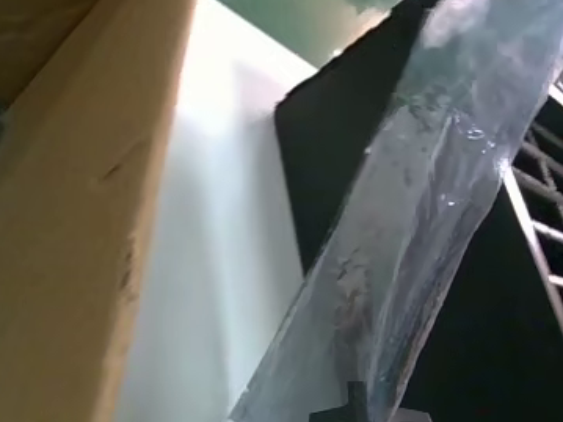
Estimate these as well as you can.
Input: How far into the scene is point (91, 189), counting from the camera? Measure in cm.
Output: 15 centimetres
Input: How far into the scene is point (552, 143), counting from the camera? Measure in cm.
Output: 53 centimetres
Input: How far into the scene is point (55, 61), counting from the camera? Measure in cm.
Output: 24 centimetres
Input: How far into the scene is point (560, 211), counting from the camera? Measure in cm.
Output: 45 centimetres
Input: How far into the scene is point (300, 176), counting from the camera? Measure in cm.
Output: 44 centimetres
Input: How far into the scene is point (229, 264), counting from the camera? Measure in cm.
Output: 37 centimetres
